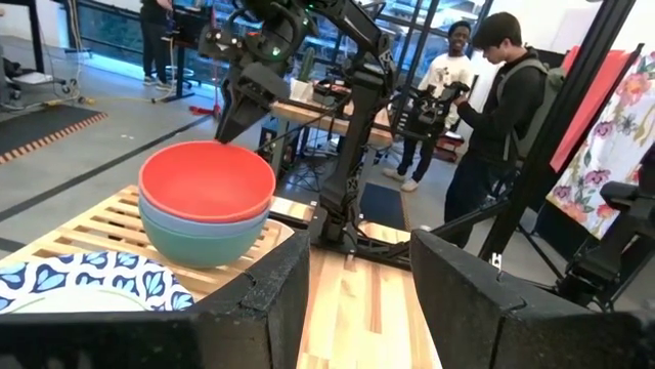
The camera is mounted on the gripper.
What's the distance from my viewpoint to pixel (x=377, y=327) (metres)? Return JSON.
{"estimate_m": 0.635}
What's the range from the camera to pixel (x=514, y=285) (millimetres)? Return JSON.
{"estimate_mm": 68}
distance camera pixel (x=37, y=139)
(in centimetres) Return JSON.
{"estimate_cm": 275.9}
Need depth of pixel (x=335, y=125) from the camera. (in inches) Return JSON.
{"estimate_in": 87.6}
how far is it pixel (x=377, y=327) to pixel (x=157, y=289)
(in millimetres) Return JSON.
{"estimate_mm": 451}
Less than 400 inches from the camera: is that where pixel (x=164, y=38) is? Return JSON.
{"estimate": true}
